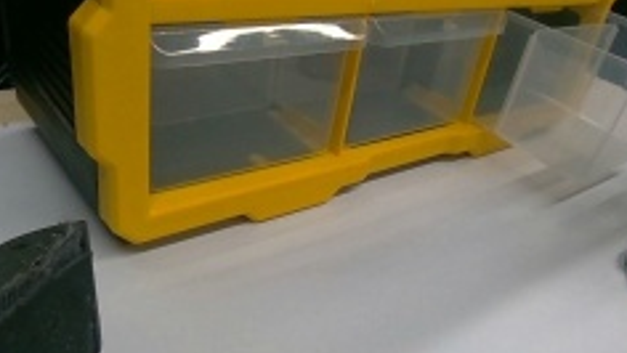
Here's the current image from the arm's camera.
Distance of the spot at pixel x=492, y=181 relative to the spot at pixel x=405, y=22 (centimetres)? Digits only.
13.7
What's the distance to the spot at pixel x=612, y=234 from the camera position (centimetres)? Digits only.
35.8
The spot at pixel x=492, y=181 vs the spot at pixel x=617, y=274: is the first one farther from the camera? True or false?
true
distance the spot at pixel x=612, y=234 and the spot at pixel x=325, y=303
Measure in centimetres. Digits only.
20.6
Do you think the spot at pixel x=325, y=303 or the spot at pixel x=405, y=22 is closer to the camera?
spot at pixel x=325, y=303
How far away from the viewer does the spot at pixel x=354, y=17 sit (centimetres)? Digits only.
29.3
